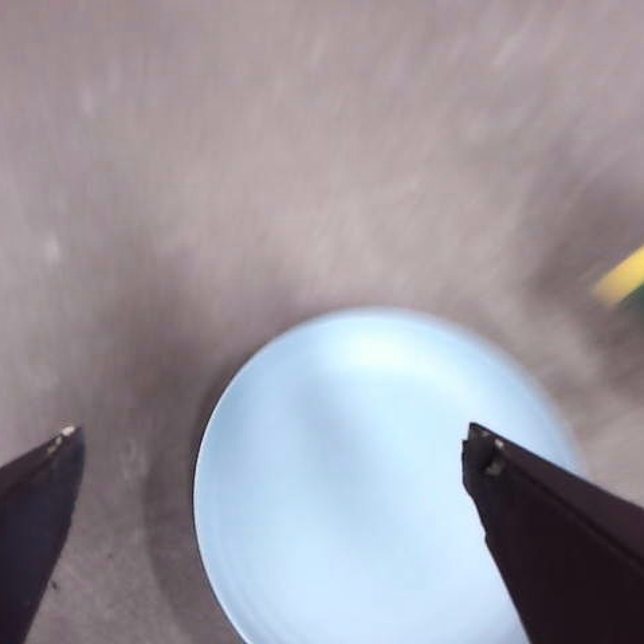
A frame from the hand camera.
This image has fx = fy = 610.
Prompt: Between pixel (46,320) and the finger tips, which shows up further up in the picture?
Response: Pixel (46,320) is further up in the picture.

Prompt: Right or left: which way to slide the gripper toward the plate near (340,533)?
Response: Right, that's it.

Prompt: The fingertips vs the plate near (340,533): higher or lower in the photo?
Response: The fingertips are higher in the photo.

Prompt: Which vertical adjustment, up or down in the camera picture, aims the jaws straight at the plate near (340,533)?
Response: Go down.

